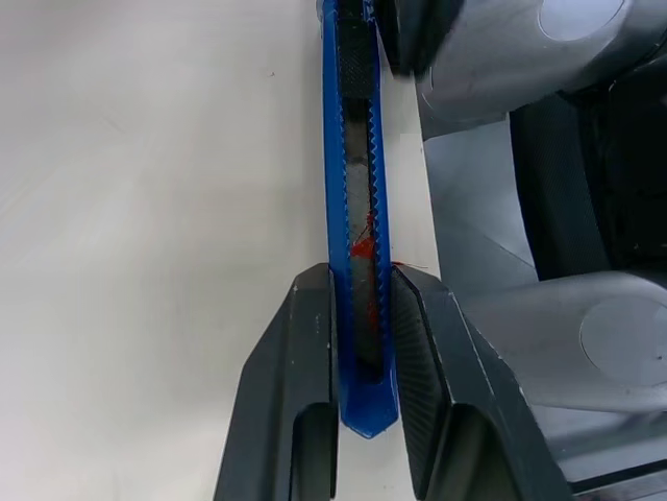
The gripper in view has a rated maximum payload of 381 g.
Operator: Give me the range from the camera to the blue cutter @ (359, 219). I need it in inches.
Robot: 3.9
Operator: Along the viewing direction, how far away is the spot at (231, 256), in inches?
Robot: 4.1
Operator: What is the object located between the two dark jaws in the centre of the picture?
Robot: A utility knife
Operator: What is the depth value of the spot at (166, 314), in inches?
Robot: 4.0
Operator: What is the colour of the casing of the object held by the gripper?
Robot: Blue
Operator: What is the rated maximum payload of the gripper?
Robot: The rated maximum payload of the gripper is 381 g.
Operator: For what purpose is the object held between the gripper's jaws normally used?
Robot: Cutting materials
